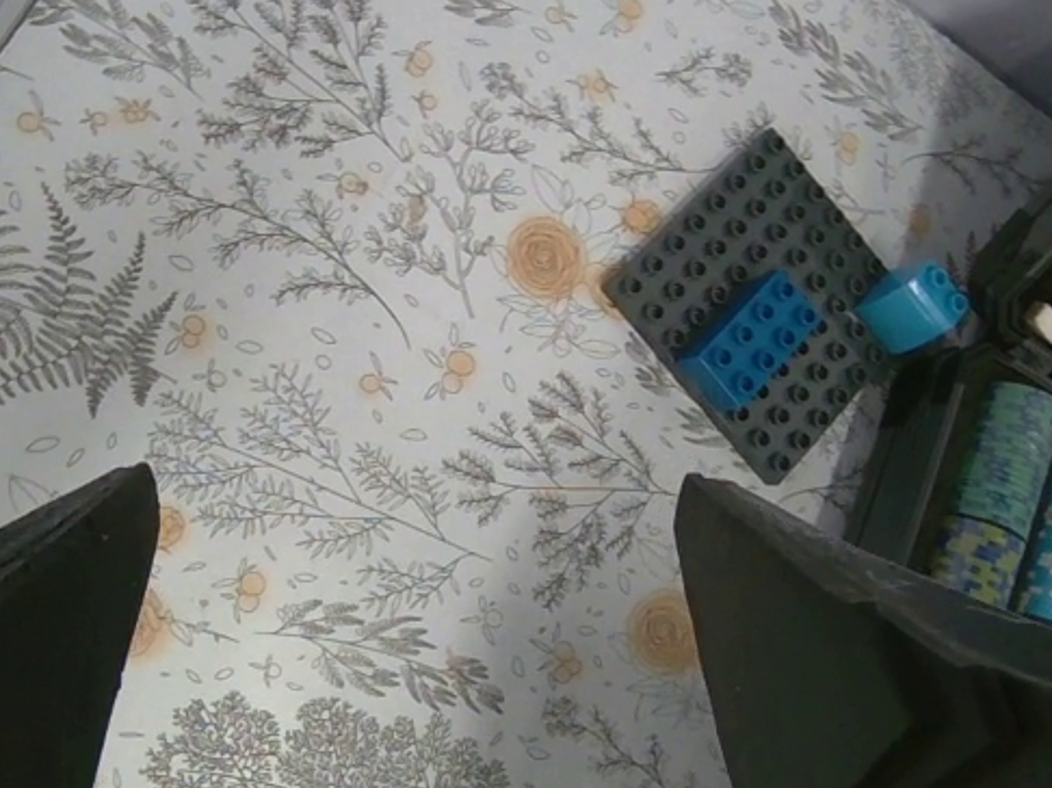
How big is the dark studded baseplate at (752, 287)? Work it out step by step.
Real size: about 13.0 cm
Endpoints: (681, 203), (849, 402)
Size in pixels = sqrt((849 - 681)^2 + (402 - 203)^2) = 260 px
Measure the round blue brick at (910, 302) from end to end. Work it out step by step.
Real size: about 3.9 cm
Endpoints: (890, 275), (940, 341)
Size in pixels = sqrt((940 - 890)^2 + (341 - 275)^2) = 83 px
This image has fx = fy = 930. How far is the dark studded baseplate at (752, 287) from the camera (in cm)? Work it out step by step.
Distance from the camera = focal length * real size / size in pixels = 930 * 13.0 / 260 = 46.5 cm
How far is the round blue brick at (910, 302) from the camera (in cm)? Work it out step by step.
Distance from the camera = focal length * real size / size in pixels = 930 * 3.9 / 83 = 43.7 cm
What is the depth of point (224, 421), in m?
0.388
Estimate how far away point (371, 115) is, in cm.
42.0
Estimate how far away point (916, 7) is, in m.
0.527
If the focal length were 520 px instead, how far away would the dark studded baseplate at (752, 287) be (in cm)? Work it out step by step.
Distance from the camera = focal length * real size / size in pixels = 520 * 13.0 / 260 = 26.0 cm
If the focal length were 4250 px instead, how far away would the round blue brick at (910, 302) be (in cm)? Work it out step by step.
Distance from the camera = focal length * real size / size in pixels = 4250 * 3.9 / 83 = 199.7 cm
